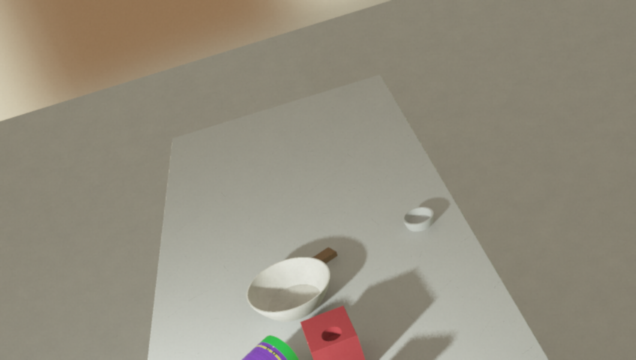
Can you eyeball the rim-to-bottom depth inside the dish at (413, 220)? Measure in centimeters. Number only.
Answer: 1.3
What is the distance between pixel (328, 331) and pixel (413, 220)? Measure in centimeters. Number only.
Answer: 35.2
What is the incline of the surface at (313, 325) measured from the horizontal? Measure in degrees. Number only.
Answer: 0
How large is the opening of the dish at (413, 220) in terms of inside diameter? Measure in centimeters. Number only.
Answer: 4.8
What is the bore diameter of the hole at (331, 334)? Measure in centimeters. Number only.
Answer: 2.9
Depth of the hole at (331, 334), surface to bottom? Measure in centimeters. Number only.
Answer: 1.5
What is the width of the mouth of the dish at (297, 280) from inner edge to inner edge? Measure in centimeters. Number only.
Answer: 13.5
